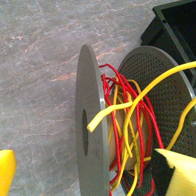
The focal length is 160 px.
Would you say the box near <187, 24> is left or right of the gripper?
Answer:
Right.
Along the approach direction, how far must the gripper still advance to reach the box near <187, 24>? Report lengths in mm. No need to be exact.
Answer:
Approx. 321 mm.
